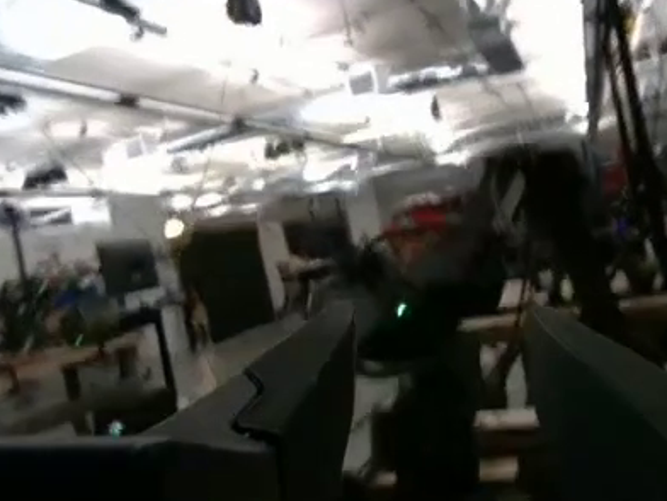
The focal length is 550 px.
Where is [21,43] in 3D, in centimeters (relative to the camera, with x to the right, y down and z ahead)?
(-181.1, -121.4, 341.8)

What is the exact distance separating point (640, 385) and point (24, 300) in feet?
15.195

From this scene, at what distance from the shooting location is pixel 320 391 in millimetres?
73

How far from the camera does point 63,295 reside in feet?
14.037

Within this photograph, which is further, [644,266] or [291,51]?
[291,51]

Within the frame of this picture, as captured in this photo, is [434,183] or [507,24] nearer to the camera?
[507,24]

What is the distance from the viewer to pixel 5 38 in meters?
3.353

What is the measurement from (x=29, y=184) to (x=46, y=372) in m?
2.510

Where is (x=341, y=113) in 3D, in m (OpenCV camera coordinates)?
(0.095, -1.447, 5.819)

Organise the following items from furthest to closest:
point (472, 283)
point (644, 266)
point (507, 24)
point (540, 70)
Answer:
point (540, 70), point (507, 24), point (644, 266), point (472, 283)

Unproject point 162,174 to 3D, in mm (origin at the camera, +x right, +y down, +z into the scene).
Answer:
(-1669, -754, 5682)

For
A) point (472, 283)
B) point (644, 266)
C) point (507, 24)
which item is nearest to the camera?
point (472, 283)

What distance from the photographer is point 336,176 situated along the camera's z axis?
233.63 inches

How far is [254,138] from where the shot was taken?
586.1 cm

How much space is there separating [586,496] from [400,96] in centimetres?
593.5

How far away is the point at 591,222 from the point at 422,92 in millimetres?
5410

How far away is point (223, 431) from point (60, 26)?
378.0 centimetres

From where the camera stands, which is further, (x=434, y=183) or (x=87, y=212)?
(x=434, y=183)

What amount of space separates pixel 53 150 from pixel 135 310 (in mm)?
1942

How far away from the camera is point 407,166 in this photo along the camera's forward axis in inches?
231.05

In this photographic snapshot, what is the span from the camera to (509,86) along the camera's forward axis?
550.7 cm

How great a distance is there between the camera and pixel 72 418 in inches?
136.62

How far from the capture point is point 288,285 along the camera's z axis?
5850mm
